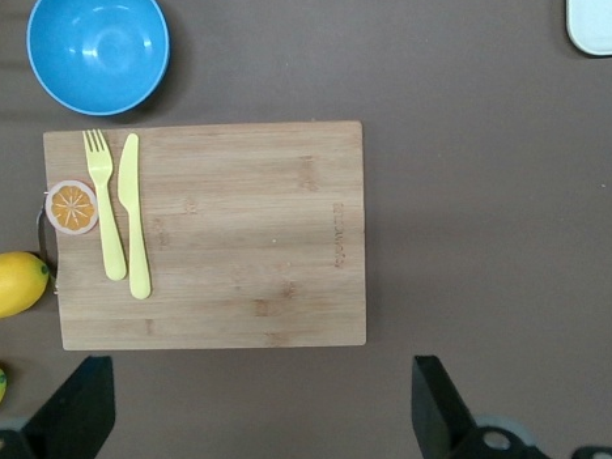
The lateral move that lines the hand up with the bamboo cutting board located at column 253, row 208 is 0.035 metres to the left.
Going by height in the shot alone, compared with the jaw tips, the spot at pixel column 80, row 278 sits higher.
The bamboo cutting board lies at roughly 0.527 metres from the camera.
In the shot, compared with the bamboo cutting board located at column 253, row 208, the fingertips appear lower.
